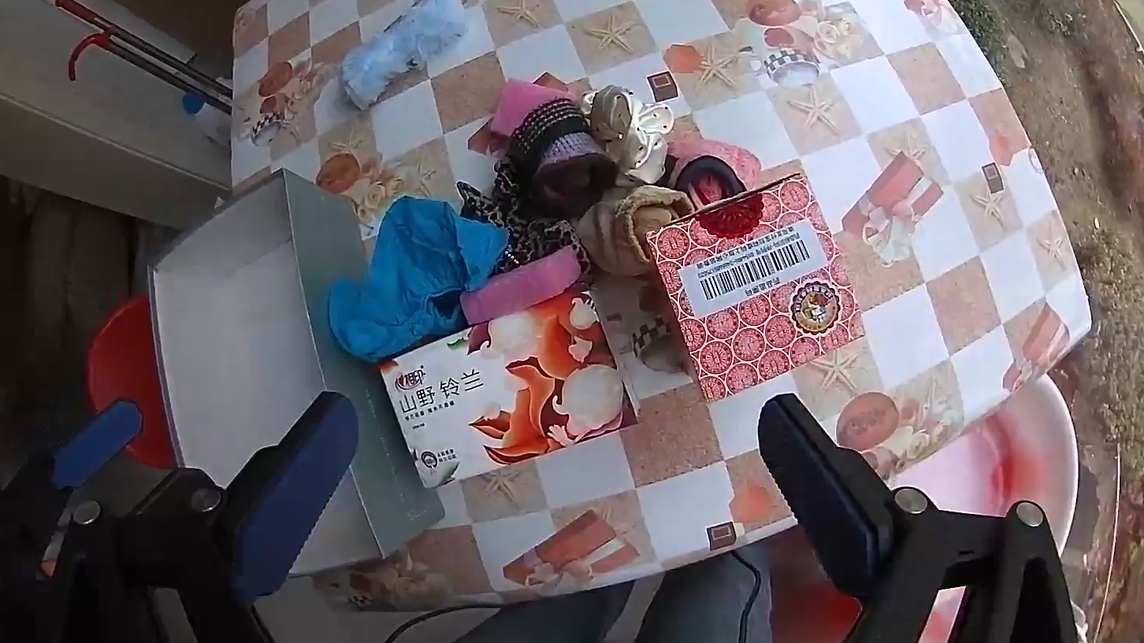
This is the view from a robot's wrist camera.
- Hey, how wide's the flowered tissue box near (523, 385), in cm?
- Maybe 8.9 centimeters.
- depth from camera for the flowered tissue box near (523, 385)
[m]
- It's about 0.286 meters away.
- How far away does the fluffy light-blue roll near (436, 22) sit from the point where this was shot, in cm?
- Roughly 37.8 centimeters from the viewpoint.
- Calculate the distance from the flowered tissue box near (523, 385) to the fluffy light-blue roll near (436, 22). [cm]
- I'd say 30.8 centimeters.
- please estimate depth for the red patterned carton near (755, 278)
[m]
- 0.188 meters from the camera.
